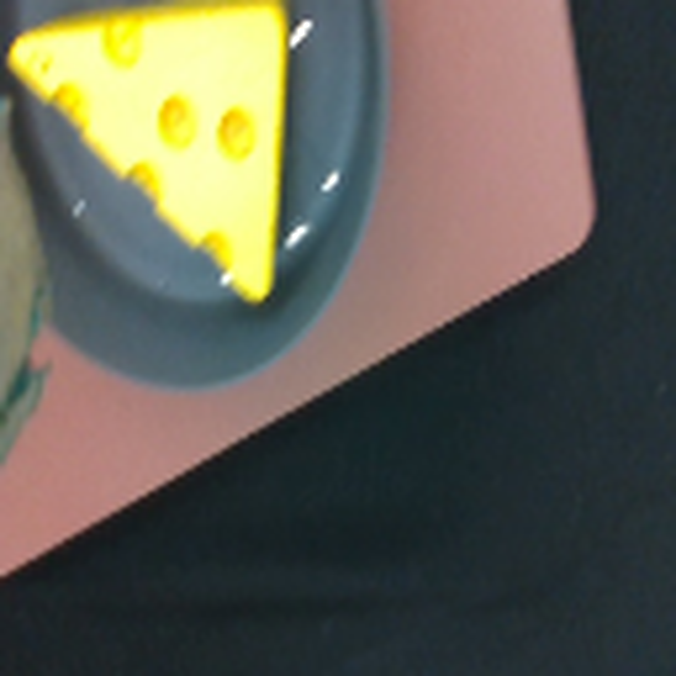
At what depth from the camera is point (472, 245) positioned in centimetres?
23.6

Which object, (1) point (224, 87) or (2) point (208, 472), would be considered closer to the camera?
(1) point (224, 87)

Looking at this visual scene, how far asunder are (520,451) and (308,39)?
0.489 feet

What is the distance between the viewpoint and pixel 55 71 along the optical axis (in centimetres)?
20.1

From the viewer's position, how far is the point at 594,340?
0.25 meters

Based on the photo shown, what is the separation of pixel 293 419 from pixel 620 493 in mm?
139

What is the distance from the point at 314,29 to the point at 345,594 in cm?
18.2

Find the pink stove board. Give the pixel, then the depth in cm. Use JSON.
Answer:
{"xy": [398, 319], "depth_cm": 24.3}

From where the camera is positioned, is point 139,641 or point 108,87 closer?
point 108,87

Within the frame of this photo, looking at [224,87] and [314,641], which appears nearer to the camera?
[224,87]

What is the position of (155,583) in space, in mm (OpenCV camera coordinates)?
(-82, 81, 294)

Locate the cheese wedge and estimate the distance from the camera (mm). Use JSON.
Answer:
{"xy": [171, 124], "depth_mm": 204}

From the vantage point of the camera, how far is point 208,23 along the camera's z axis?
0.20 metres

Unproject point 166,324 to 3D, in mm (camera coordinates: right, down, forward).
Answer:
(-60, -5, 226)

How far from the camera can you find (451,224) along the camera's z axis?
0.773 ft

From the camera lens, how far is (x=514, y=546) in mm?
282

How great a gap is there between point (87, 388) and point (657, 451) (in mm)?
230

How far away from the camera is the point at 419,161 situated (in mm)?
231

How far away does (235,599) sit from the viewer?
0.968 feet
